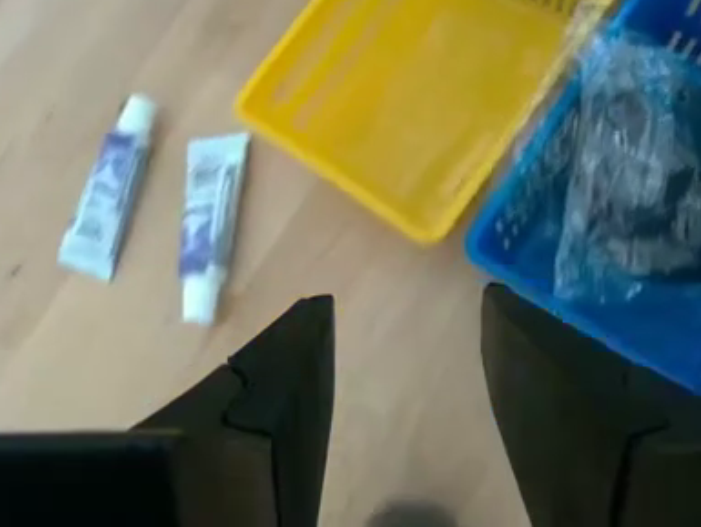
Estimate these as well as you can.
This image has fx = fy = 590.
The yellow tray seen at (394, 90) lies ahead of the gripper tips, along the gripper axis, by 21.5 cm.
